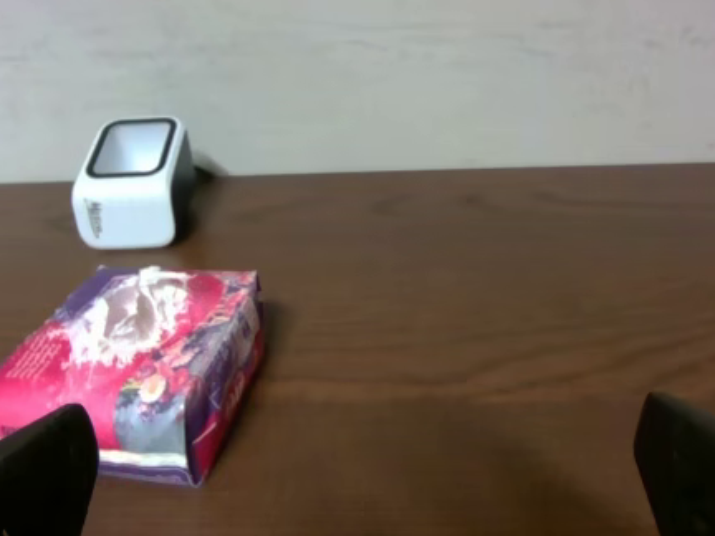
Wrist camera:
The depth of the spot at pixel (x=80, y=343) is 28.5 cm.
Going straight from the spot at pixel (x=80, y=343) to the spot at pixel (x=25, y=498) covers 23.0 cm.
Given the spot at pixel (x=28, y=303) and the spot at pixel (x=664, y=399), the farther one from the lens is the spot at pixel (x=28, y=303).
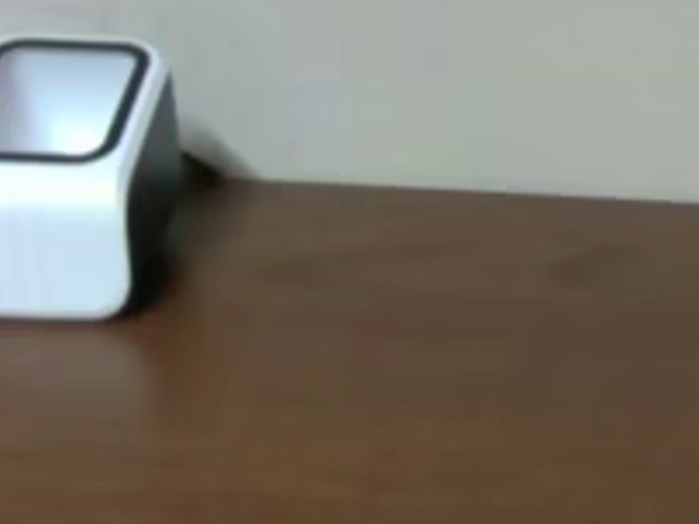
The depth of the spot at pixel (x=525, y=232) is 57.5 cm.
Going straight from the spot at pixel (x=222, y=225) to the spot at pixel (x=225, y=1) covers 11.1 cm.
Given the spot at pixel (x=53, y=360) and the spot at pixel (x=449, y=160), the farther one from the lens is the spot at pixel (x=449, y=160).
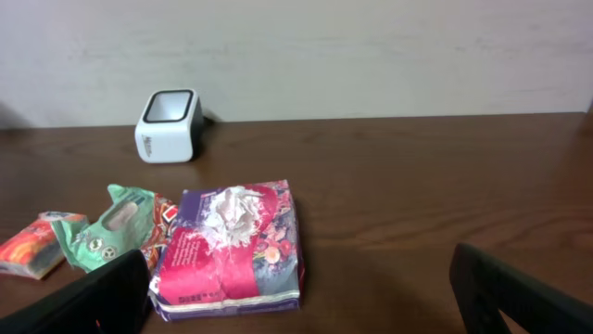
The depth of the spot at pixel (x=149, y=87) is 57.8 cm.
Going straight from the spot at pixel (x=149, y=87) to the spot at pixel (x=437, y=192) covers 53.6 cm.
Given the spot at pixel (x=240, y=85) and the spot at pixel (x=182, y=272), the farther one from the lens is the spot at pixel (x=240, y=85).
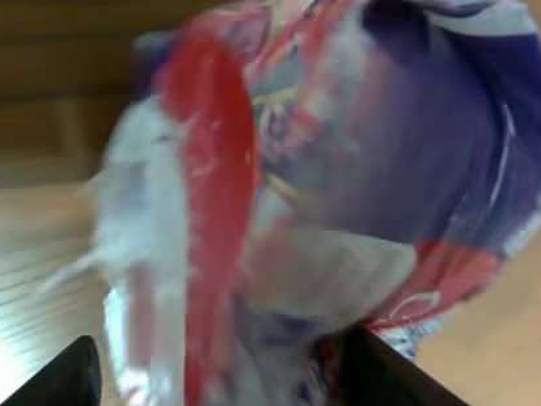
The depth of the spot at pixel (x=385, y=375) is 7.4 cm.
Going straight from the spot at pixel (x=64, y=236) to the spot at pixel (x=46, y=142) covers 3.4 cm.
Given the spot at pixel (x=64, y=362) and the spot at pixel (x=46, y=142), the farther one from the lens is the spot at pixel (x=46, y=142).
